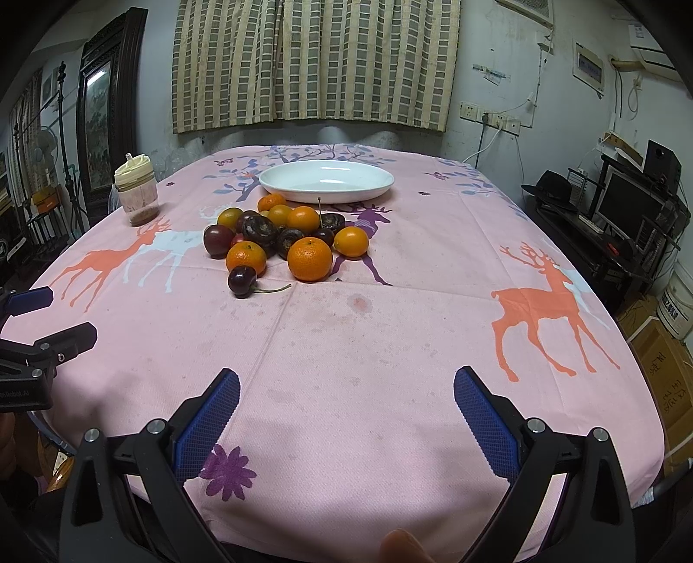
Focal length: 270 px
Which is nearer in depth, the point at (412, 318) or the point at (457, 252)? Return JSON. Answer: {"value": "point at (412, 318)"}
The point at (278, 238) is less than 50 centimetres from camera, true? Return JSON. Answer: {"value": true}
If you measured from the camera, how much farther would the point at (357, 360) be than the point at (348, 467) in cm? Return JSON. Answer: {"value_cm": 6.3}
